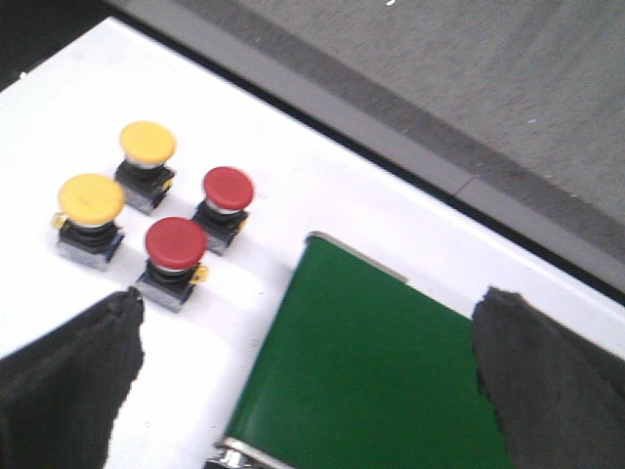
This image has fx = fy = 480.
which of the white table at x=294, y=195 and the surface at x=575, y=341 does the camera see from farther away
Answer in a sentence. The white table at x=294, y=195 is further.
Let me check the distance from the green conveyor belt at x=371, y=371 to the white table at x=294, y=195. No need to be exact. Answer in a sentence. That's roughly 194 mm.
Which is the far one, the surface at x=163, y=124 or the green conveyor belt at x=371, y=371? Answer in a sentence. The more distant is the surface at x=163, y=124.
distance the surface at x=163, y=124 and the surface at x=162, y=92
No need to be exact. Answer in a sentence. My estimate is 43 mm.
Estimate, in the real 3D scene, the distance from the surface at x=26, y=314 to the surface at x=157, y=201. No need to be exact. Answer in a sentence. They're about 119 mm apart.
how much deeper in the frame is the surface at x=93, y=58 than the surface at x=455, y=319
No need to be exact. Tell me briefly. By about 100 mm.
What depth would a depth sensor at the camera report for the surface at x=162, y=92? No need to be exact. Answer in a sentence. I'd estimate 470 mm.
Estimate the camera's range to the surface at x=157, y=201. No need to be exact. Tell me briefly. 383 mm.
